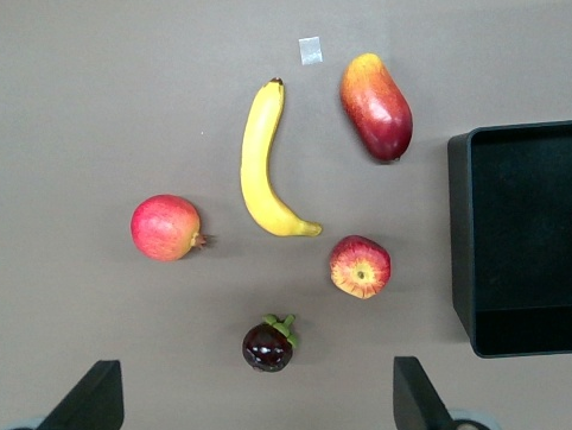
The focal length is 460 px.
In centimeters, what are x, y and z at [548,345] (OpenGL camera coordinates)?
(27.8, -13.8, -48.7)

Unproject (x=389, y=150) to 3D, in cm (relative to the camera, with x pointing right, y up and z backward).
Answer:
(11.4, 7.1, -50.3)

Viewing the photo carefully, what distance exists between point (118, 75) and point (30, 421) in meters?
0.481

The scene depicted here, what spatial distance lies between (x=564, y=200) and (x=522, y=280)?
0.359 feet

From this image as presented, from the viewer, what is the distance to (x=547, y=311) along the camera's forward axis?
55.9 cm

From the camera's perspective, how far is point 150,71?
1.789 feet

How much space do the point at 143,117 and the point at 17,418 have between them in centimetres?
44.9

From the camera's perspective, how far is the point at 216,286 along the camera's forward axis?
58.9cm

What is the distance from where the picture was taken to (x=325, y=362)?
0.599m

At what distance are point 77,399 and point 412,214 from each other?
48.5 cm

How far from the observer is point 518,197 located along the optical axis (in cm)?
54.8

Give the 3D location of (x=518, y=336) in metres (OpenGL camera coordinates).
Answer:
(0.257, -0.134, -0.509)

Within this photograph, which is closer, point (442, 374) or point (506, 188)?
point (506, 188)

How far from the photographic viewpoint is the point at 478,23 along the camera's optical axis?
515mm

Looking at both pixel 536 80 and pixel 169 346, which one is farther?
pixel 169 346

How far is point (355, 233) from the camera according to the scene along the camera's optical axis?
56.8cm

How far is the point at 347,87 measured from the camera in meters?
0.501

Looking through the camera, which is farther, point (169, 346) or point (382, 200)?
point (169, 346)

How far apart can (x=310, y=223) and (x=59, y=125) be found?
33.1 cm

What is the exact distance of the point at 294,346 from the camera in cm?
56.6

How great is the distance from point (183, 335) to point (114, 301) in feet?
0.326

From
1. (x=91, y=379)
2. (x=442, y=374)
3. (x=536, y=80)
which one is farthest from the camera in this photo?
(x=442, y=374)

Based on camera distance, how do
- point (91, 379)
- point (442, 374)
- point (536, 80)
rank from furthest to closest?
1. point (442, 374)
2. point (536, 80)
3. point (91, 379)
